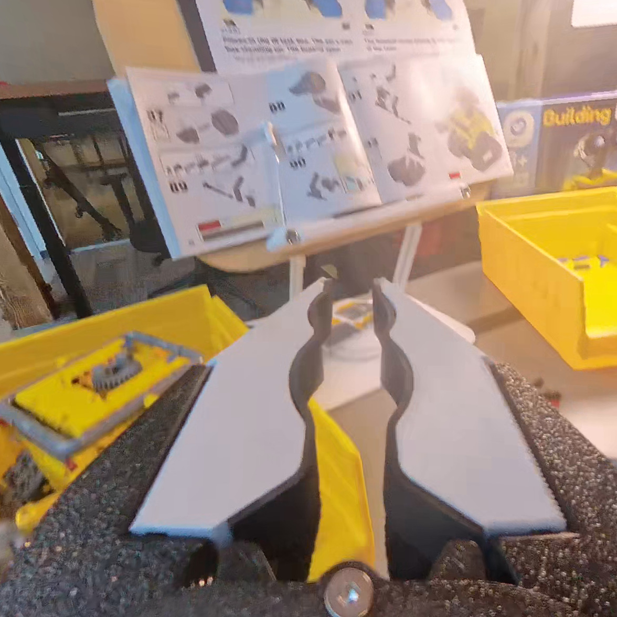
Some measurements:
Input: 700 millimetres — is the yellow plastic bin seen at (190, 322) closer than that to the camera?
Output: yes
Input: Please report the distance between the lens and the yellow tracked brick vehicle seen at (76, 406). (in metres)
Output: 0.255 metres
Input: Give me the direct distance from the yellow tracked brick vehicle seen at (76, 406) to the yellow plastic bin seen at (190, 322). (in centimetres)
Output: 18.8 centimetres
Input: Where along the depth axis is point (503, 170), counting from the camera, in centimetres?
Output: 44.2 centimetres
